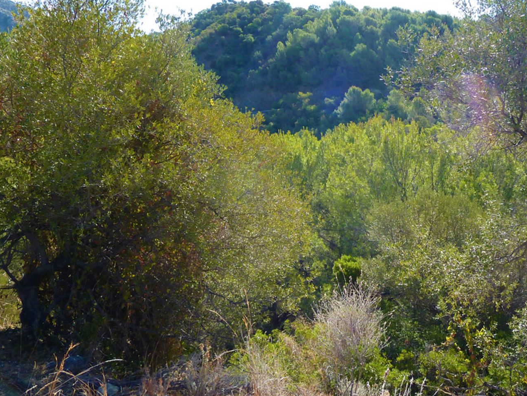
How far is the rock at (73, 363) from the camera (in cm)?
510.9
